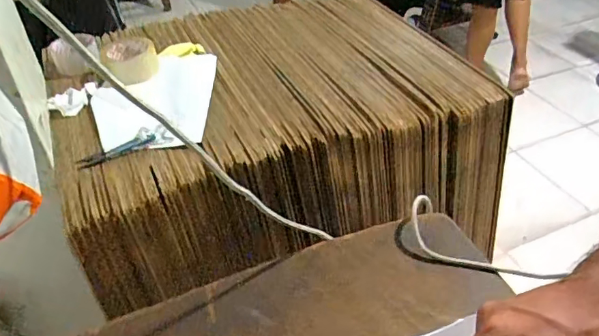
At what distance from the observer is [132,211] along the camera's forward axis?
683mm

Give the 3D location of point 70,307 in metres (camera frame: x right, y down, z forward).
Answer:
(-0.410, 0.250, 0.888)

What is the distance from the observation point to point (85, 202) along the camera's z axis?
2.240ft

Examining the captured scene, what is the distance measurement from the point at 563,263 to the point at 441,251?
3.623ft

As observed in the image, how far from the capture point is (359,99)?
87.9 cm

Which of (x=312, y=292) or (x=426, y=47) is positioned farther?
(x=426, y=47)

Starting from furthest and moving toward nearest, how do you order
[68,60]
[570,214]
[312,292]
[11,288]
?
[570,214] → [68,60] → [11,288] → [312,292]

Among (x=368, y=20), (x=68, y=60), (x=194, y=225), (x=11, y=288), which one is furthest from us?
(x=368, y=20)

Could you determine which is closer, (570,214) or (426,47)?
(426,47)

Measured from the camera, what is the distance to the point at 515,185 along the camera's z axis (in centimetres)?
189.6

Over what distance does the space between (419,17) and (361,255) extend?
206.2cm

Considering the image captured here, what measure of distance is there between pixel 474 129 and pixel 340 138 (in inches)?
10.59

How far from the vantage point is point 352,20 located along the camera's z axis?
1144mm

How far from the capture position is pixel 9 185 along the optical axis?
1.193 feet

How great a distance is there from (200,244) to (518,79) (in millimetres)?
1936

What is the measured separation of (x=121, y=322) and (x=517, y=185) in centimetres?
169.3

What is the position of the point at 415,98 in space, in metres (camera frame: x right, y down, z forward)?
(0.208, -0.125, 0.877)

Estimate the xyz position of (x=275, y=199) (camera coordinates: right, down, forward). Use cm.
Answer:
(-4.1, 5.3, 83.1)

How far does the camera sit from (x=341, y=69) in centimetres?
96.4

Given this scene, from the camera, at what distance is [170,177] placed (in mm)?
724

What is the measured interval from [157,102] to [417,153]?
1.546 ft

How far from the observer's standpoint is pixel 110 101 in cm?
89.3
